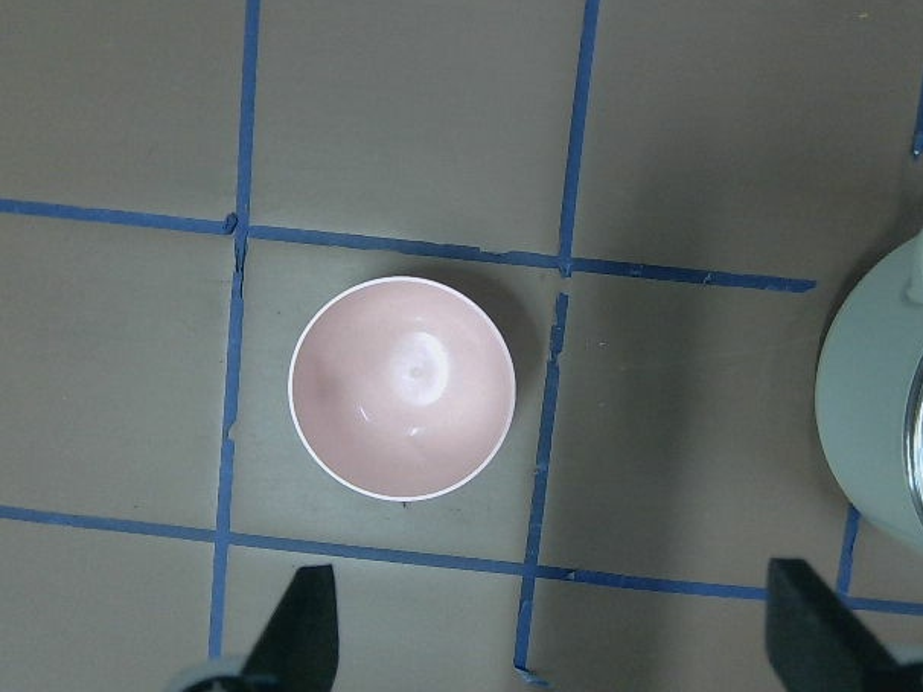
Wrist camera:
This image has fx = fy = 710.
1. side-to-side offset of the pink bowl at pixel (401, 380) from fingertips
82 mm to the left
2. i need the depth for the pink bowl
519 mm
